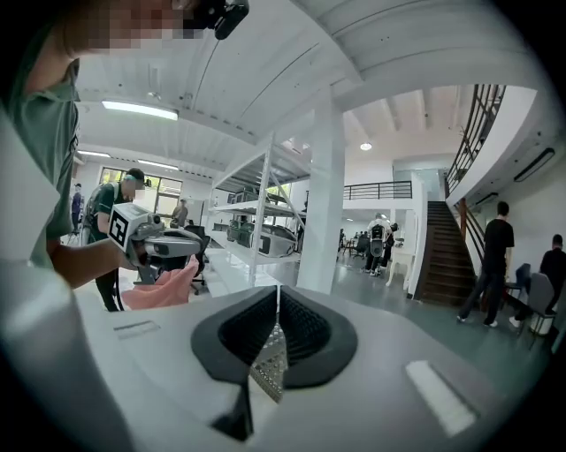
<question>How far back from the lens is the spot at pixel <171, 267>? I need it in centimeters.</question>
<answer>21.6</answer>
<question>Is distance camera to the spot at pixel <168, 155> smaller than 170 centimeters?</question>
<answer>No</answer>
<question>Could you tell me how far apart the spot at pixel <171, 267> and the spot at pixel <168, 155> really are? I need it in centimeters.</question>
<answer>506.5</answer>
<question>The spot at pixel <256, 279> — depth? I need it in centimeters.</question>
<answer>187.2</answer>
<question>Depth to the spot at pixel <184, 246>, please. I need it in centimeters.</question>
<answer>20.4</answer>
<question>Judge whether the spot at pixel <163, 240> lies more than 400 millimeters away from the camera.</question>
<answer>No</answer>
